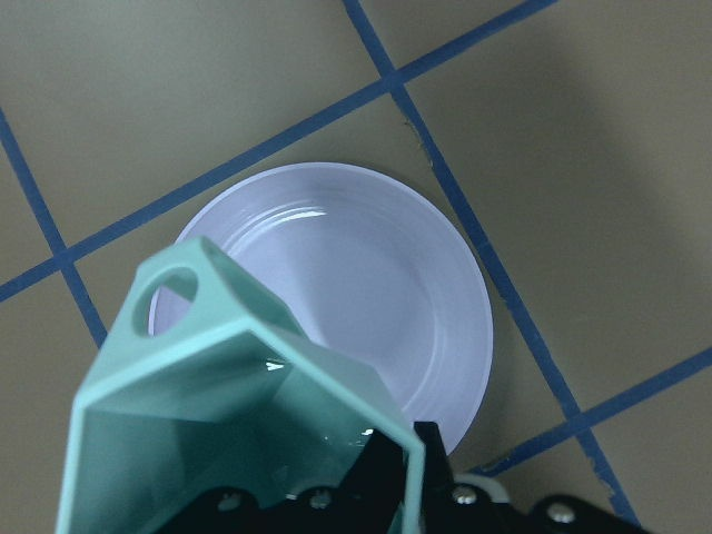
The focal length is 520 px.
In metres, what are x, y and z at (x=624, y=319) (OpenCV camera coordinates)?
(0.159, 0.030, 0.309)

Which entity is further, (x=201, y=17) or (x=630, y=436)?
(x=201, y=17)

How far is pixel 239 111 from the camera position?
0.33m

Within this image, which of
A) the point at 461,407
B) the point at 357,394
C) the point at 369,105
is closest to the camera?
the point at 357,394

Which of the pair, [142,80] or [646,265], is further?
[142,80]

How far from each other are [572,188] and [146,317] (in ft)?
0.86

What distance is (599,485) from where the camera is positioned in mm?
309

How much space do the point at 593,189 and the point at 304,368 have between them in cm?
25.2

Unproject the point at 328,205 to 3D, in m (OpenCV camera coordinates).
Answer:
(-0.018, -0.039, 0.311)

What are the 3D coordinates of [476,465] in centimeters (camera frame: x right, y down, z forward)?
(7.2, 12.0, 31.4)

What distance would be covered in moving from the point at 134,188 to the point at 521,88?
25.0 cm

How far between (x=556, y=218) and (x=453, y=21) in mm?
137

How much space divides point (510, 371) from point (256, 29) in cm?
26.5

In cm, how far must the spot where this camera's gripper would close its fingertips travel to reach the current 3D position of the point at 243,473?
6.0

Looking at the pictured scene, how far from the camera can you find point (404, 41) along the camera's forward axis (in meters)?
0.32

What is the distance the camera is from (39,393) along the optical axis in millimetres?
334

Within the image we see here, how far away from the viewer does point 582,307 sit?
0.31 meters

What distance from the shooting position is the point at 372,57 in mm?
321

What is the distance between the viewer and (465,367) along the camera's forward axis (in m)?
0.30

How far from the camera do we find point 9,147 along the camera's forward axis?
1.105 ft

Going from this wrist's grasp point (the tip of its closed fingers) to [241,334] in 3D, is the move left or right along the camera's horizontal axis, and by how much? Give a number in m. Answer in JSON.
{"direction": "left", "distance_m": 0.039}

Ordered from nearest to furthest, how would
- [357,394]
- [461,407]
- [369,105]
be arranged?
[357,394] < [461,407] < [369,105]

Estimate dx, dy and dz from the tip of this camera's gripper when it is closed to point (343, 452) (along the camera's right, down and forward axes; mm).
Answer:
(-19, 14, 40)

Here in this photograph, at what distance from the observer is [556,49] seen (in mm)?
314

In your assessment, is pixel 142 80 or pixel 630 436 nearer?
pixel 630 436

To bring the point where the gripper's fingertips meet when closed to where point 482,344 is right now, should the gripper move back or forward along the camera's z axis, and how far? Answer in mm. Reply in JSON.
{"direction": "forward", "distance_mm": 132}

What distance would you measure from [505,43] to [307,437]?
258 mm
